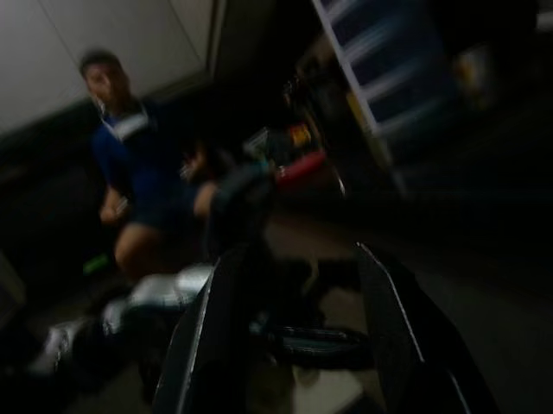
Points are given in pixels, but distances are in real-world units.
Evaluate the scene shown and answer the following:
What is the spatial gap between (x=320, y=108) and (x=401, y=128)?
12.13 inches

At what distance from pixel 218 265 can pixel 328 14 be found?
0.857 metres

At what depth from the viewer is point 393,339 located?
7.7cm

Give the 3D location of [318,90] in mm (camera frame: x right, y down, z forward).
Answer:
(119, -322, 1054)

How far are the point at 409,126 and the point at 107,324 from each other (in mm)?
731

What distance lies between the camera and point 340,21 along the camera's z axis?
0.819m

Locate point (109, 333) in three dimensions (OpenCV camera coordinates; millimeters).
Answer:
(-152, 122, 314)

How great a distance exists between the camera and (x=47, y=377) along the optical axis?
318mm

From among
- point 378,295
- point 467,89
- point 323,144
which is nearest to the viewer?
point 378,295

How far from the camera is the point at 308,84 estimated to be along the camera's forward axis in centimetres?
104.9

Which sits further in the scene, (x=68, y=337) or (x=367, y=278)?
(x=68, y=337)

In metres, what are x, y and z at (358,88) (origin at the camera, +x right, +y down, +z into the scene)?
(0.191, -0.265, 0.848)

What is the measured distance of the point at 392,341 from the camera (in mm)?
77

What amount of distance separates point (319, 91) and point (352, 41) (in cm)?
23.3

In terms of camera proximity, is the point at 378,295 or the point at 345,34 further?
the point at 345,34

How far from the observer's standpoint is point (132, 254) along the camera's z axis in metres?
1.146

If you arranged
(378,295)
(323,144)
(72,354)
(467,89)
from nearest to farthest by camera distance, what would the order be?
(378,295), (72,354), (467,89), (323,144)

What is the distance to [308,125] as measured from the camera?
1087 mm

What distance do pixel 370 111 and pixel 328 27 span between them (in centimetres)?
22.0

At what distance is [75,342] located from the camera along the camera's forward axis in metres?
0.320

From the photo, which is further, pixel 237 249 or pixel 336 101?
pixel 336 101

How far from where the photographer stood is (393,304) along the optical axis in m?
0.081

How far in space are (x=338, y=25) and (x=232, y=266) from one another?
86.1 centimetres
